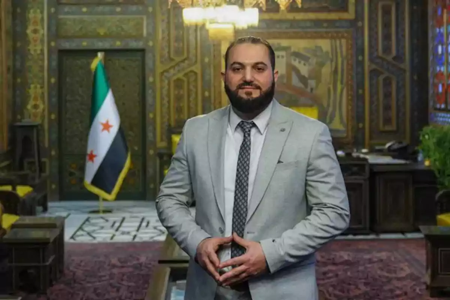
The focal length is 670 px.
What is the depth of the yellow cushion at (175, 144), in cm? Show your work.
Opposite edges: (173, 133), (173, 154)
True span ≈ 27.9 cm
Span in pixels = 154 − 133 = 21 px
Distance = focal length × true span / span in pixels = 670 × 27.9 / 21 = 890.1 cm
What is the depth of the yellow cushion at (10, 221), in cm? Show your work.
Opposite edges: (2, 217), (19, 217)
True span ≈ 15.2 cm
Span in pixels = 19 − 2 = 17 px
Distance = focal length × true span / span in pixels = 670 × 15.2 / 17 = 599.1 cm
